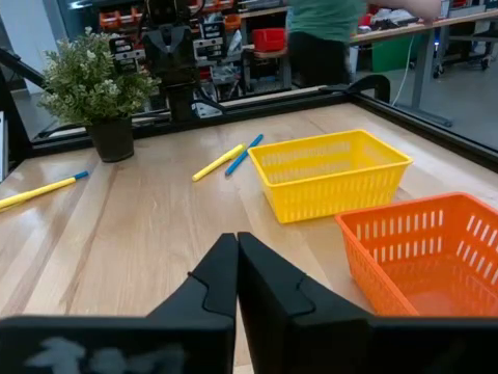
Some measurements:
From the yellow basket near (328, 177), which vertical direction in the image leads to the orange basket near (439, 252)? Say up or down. down
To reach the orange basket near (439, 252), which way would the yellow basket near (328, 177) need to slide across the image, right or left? right
